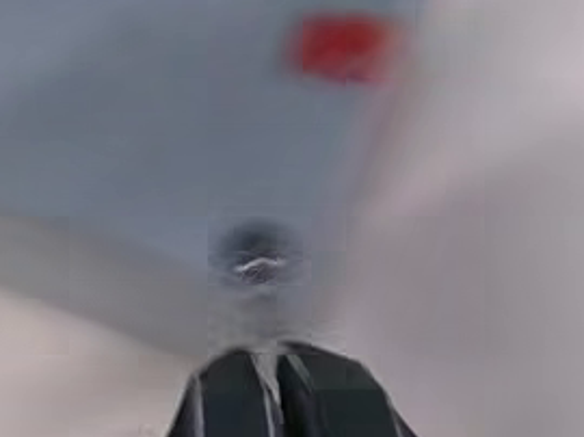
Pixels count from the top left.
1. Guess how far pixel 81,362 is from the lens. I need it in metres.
0.132 metres
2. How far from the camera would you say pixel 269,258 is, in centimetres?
10.6 centimetres
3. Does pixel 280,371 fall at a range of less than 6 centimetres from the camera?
no
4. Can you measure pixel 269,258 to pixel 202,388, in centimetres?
3.2 centimetres
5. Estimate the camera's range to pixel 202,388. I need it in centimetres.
7.7 centimetres
